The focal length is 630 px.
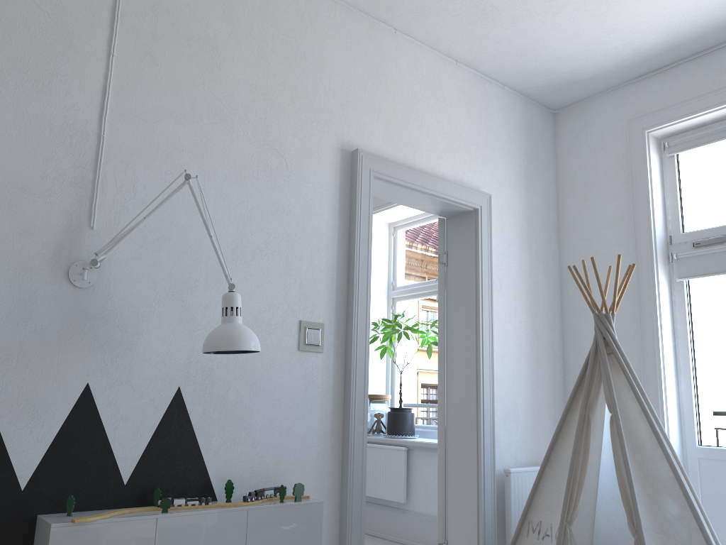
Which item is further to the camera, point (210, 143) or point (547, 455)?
point (547, 455)

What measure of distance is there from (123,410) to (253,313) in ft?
2.03

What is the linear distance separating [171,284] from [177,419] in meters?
0.49

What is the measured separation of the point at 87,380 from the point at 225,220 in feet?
2.62

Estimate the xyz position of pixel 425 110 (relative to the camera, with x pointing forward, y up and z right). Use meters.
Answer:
(3.36, 0.89, 0.34)

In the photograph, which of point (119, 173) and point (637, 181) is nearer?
point (119, 173)

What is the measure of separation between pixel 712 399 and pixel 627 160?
1.41 metres

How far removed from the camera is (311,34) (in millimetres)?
2933

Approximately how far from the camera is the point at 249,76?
2686 mm

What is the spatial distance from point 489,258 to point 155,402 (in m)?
1.95

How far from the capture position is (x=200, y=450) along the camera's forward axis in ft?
7.62

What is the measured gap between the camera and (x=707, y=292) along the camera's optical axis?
3.36 metres

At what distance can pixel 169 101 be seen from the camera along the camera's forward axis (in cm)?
244

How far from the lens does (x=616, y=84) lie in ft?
12.4

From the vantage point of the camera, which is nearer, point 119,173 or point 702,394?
point 119,173

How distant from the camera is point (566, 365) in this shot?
3.80 m

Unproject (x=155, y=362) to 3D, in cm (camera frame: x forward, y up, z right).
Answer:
(226, -30, -75)

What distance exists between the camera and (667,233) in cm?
357

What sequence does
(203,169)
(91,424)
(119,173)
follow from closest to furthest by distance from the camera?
(91,424)
(119,173)
(203,169)

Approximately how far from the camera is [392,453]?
4.78m

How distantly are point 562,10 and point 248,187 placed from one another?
1.81 m

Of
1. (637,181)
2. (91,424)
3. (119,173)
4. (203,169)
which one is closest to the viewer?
(91,424)

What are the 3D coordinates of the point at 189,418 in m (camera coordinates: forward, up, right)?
(2.31, -0.52, -0.64)
